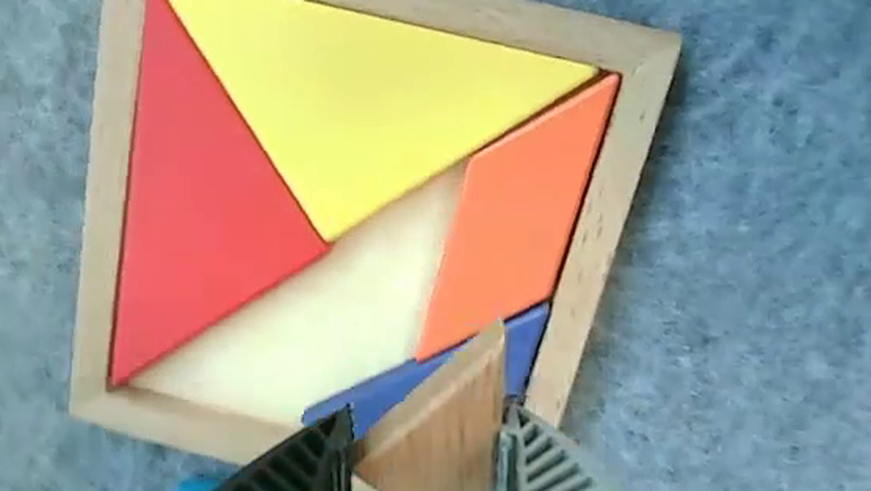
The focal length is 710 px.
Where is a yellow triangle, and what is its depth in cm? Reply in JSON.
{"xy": [357, 99], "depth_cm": 15.1}
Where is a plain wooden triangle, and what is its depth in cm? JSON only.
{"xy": [444, 450], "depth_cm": 11.5}
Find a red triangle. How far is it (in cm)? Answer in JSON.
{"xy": [202, 225], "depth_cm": 16.4}
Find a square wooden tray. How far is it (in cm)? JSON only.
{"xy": [404, 2], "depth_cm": 14.5}
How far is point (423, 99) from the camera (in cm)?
14.9
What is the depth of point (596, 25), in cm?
14.1
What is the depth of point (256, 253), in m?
0.164
